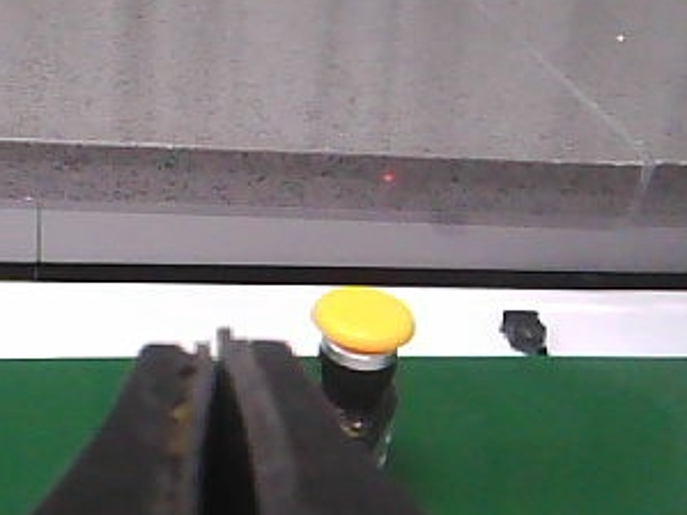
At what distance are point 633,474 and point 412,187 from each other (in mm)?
254

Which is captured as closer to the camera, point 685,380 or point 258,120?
point 685,380

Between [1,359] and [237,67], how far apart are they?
349 millimetres

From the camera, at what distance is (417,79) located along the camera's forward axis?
80.7 cm

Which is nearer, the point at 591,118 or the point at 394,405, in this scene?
the point at 394,405

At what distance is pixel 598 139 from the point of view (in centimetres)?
74.8

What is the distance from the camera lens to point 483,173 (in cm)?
70.0

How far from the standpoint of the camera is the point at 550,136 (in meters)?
0.741

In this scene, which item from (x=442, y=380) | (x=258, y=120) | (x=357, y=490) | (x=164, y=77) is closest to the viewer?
(x=357, y=490)

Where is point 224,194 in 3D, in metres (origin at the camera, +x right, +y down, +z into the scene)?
(-0.071, -0.037, 0.670)

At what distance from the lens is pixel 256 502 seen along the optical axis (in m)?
0.091

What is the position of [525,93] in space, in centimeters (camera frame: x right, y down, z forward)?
(12.8, -11.7, 81.2)

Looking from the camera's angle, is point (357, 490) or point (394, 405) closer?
point (357, 490)

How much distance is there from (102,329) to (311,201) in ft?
0.485

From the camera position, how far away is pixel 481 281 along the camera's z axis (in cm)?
75.3

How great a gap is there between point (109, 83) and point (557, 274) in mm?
320

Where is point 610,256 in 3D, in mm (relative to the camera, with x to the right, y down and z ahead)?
(173, -2, 768)

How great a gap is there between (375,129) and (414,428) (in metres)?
0.267

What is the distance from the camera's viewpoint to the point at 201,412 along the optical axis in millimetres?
103

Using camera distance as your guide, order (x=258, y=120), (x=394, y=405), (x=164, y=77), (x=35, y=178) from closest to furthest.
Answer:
(x=394, y=405)
(x=35, y=178)
(x=258, y=120)
(x=164, y=77)

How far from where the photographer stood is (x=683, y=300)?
2.528ft

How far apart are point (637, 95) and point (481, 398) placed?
39.4 cm

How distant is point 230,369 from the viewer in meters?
0.114
